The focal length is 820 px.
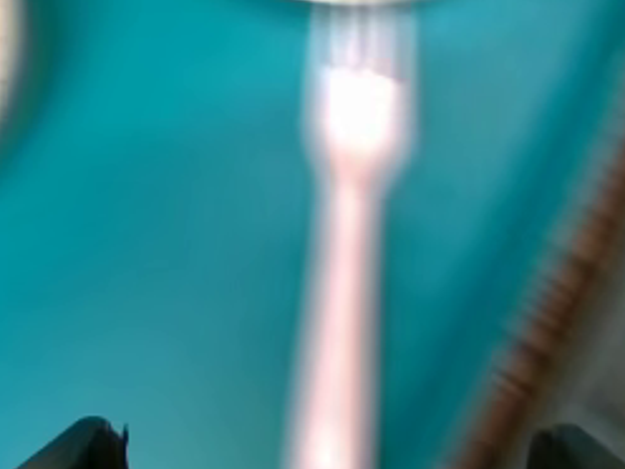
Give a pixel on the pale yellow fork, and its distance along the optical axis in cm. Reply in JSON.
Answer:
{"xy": [344, 321], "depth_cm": 24.6}

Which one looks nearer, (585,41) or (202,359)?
(585,41)

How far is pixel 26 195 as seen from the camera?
26.0cm

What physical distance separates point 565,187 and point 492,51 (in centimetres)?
4.6

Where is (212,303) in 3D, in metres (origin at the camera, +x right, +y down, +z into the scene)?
(-0.031, 0.021, 0.257)

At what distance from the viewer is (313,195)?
0.821ft

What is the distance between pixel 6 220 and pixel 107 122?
0.046m

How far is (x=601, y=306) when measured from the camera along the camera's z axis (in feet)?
0.712

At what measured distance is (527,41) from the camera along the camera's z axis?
0.786ft

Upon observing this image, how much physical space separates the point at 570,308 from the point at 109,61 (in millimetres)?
160

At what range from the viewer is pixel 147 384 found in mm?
262

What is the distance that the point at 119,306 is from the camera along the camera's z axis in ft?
0.854

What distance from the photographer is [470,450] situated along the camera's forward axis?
0.253 m

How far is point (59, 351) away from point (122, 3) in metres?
0.111

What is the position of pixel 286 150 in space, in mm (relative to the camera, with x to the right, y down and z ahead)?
(-8, -26, 250)

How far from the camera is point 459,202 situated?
0.809 feet
